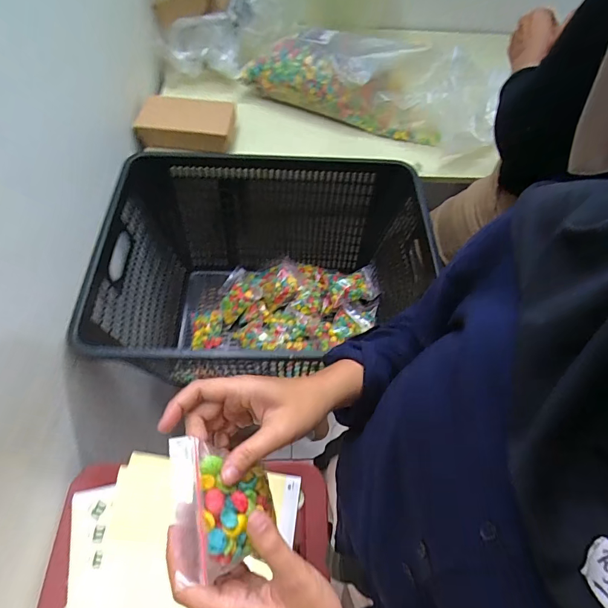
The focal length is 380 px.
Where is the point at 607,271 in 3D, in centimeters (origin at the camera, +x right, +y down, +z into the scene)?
(14.9, -1.6, 18.8)

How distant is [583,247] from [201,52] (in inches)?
37.07

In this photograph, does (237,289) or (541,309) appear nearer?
(541,309)

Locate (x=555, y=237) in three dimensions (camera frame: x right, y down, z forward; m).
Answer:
(0.144, -0.038, 0.218)

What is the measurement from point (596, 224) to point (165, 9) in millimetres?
1022

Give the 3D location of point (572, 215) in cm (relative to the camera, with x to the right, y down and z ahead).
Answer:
(15.2, -5.0, 21.7)

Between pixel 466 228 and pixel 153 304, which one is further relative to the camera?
pixel 153 304

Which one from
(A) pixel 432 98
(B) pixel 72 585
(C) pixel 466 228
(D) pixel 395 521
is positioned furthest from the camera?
(A) pixel 432 98

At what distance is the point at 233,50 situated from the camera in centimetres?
87.4

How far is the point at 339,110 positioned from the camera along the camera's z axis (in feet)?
2.850

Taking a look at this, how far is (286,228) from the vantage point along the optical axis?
92.4 cm

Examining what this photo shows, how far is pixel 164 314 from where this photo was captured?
0.839 meters

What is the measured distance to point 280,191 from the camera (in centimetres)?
82.1

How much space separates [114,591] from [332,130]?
93.5 cm

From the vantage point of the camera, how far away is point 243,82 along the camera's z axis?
2.913 ft

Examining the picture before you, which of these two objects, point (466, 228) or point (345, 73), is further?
point (345, 73)

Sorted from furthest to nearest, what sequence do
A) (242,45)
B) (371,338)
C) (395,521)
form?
(242,45)
(371,338)
(395,521)

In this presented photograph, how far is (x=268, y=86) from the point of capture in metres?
0.880

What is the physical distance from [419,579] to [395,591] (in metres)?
0.049

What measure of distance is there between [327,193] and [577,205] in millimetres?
647

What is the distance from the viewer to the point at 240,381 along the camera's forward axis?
289 millimetres

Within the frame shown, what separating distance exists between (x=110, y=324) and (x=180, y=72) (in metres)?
0.639

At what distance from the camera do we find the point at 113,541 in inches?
20.98
